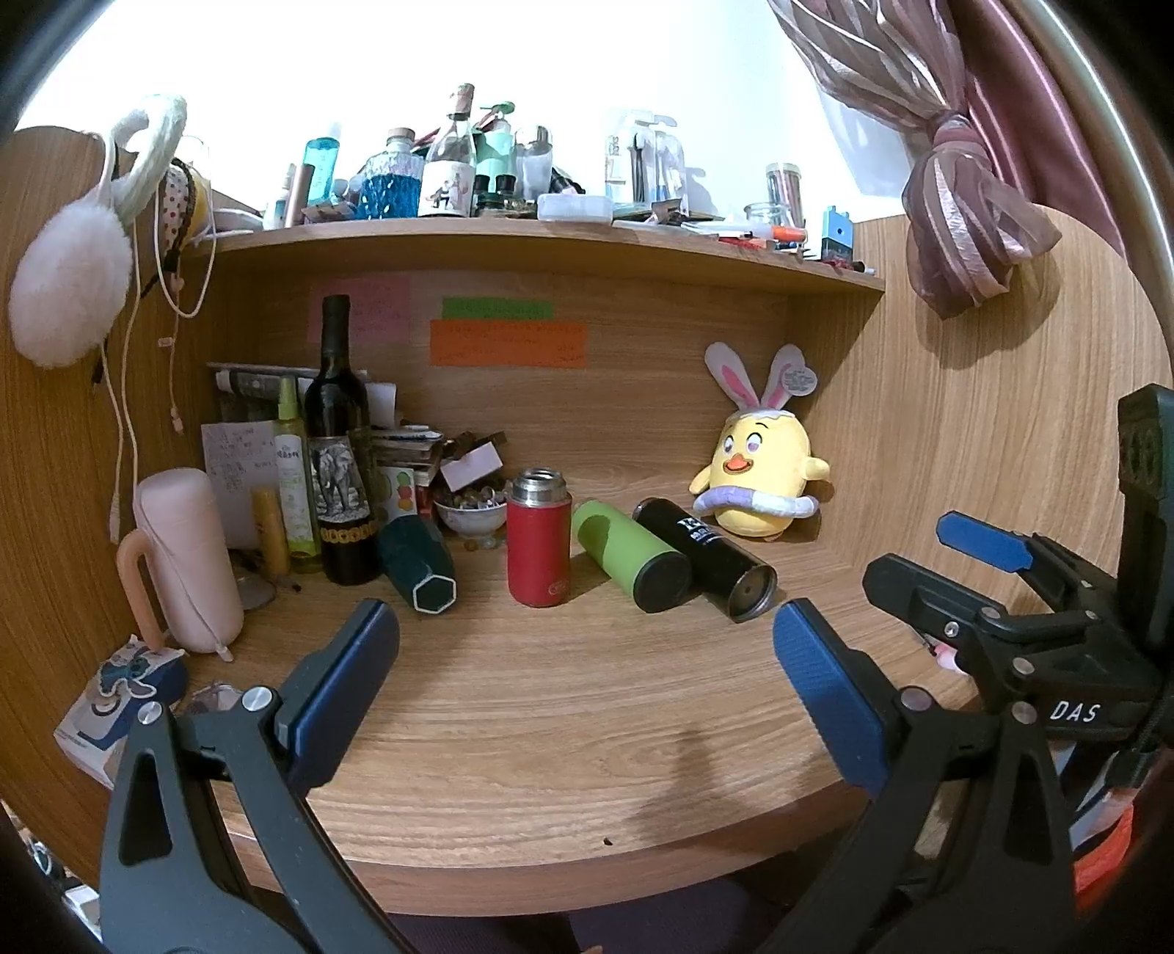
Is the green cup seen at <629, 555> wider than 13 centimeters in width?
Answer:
no
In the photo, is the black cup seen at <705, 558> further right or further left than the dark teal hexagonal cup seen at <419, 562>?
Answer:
right
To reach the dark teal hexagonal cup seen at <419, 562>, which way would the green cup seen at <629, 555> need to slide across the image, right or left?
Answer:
left
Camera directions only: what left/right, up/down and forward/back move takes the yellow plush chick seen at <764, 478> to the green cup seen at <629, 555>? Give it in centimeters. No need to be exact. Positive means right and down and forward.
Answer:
[-18, 7, -11]
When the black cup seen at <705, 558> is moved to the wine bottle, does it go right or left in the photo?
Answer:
left
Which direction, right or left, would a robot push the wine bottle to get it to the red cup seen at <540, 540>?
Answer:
right
